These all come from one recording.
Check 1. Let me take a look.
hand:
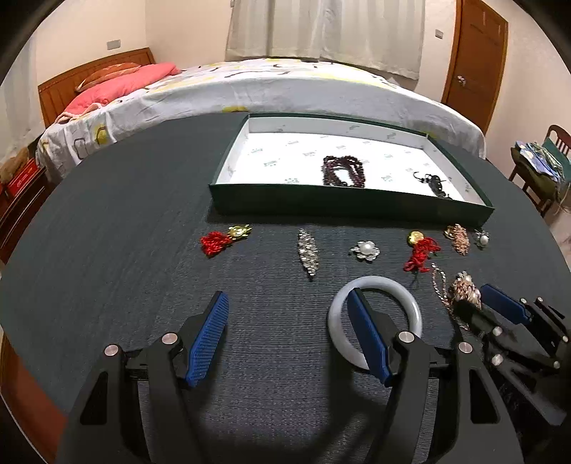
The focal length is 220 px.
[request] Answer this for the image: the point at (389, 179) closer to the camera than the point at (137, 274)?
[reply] No
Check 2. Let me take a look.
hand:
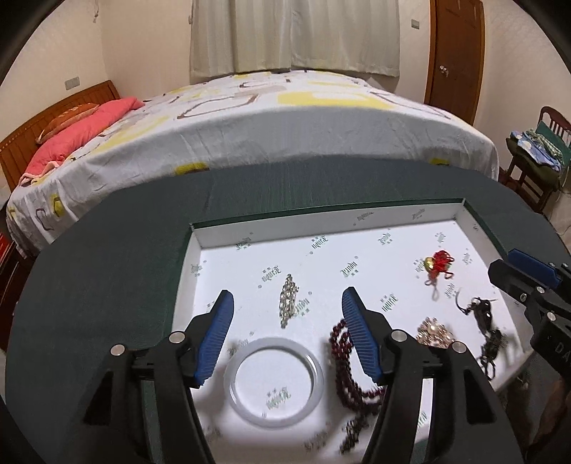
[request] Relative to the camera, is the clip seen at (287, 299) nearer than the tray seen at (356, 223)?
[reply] Yes
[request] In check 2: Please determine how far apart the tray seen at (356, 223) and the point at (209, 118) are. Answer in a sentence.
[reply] The distance from the tray seen at (356, 223) to the point at (209, 118) is 361 mm.
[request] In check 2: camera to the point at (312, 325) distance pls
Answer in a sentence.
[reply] Seen from the camera, the point at (312, 325) lies at a depth of 162 mm.
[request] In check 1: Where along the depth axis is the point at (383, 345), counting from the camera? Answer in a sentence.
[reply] The point at (383, 345) lies at roughly 71 mm from the camera.
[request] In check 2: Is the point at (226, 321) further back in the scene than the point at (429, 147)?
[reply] No
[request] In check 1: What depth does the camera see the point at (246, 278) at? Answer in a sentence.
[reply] The point at (246, 278) is at a depth of 158 mm.
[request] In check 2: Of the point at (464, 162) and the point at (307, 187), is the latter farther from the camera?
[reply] No
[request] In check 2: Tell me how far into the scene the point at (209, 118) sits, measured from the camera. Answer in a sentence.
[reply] The point at (209, 118) lies at roughly 377 mm from the camera.
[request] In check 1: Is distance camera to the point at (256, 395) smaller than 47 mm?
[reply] No
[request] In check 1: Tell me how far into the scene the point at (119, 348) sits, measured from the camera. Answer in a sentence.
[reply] From the look of it, the point at (119, 348) is 60 mm from the camera.
